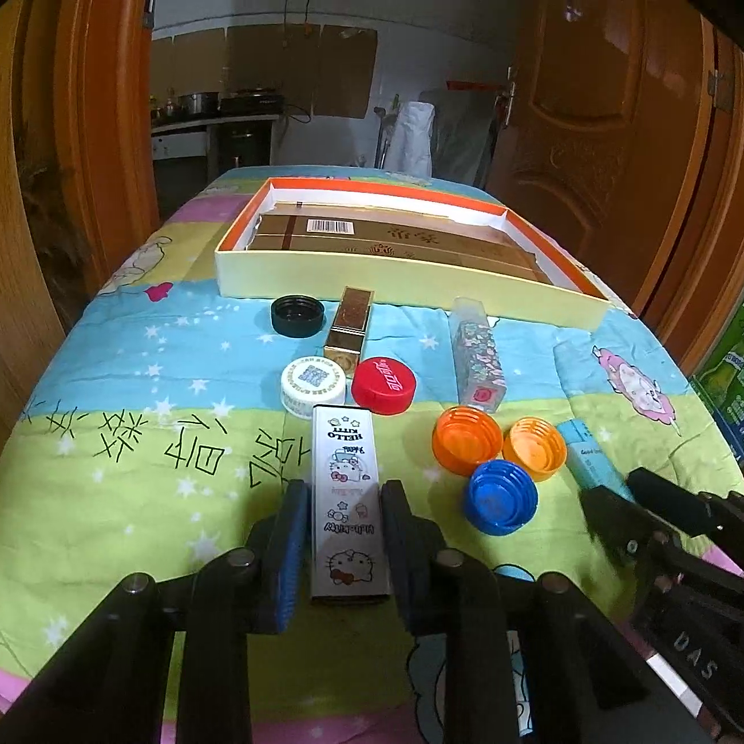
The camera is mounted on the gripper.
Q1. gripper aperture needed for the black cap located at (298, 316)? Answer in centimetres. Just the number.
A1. 2.9

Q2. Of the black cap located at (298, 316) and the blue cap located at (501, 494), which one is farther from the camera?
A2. black cap

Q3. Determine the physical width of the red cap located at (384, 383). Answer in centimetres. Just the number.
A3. 2.9

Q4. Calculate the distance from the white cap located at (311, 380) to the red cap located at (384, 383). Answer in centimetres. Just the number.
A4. 3.3

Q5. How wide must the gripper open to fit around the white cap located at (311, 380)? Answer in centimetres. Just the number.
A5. 2.8

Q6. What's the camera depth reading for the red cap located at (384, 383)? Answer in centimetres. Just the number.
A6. 15.8

